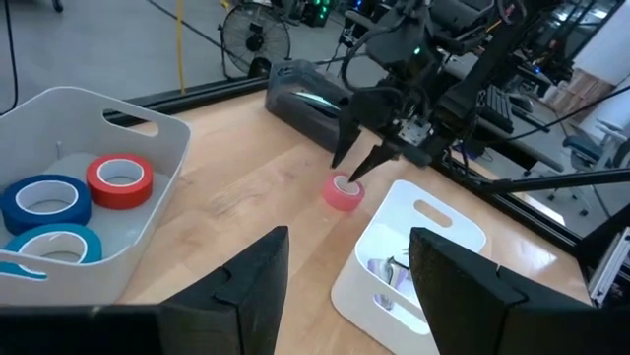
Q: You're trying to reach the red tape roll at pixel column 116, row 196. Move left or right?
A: Left
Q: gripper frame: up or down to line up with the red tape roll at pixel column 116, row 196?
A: Down
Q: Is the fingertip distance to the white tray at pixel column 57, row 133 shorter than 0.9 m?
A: Yes
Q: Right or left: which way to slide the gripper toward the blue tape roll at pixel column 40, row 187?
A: Left
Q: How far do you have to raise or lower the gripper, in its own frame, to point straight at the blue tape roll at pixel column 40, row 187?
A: 0.049 m down
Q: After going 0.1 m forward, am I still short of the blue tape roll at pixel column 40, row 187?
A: Yes
